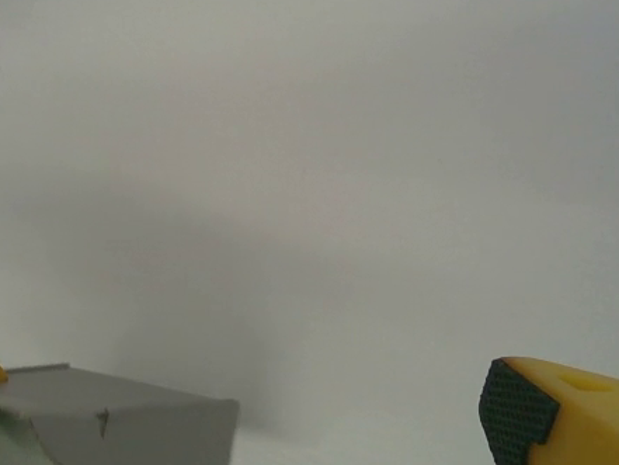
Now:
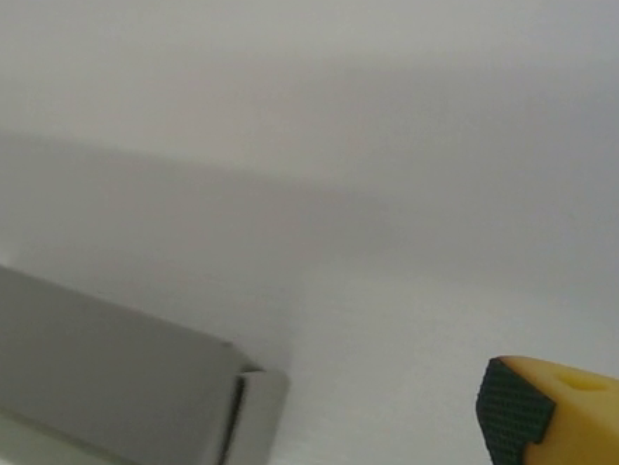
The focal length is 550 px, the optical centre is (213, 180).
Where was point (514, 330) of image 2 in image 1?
[431, 449]
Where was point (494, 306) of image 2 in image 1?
[420, 429]
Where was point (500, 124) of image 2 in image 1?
[445, 291]
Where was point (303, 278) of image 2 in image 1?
[295, 389]
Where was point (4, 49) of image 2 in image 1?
[132, 203]
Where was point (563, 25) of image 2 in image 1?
[504, 217]
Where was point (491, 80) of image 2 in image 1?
[445, 256]
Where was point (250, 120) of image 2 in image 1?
[276, 269]
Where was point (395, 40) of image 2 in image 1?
[381, 218]
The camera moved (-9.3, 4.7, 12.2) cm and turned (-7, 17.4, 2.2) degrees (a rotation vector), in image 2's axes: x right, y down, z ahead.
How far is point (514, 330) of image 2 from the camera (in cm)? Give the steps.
Match in image 1: (431, 449)
Lens distortion: small
Without the rotation = (431, 449) rotated by (7, -17.4, -2.2) degrees = (255, 350)
Disparity in x = 255 - 514 = -259 px
Pixels from centre = 255 - 213 = 42 px
Depth = (focal length · move right - pixels from centre · move ahead) / disparity = (550 · (-9.3) - 42 · 12.2) / (-259) = (-5115 - 512.4) / (-259) = -5627.4 / (-259) = 21.7 cm
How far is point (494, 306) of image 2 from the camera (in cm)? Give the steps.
Match in image 1: (420, 429)
Lens distortion: small
Without the rotation = (420, 429) rotated by (7, -17.4, -2.2) degrees = (246, 335)
Disparity in x = 246 - 494 = -248 px
Pixels from centre = 246 - 213 = 33 px
Depth = (focal length · move right - pixels from centre · move ahead) / disparity = (550 · (-9.3) - 33 · 12.2) / (-248) = (-5115 - 402.6) / (-248) = -5517.6 / (-248) = 22.2 cm
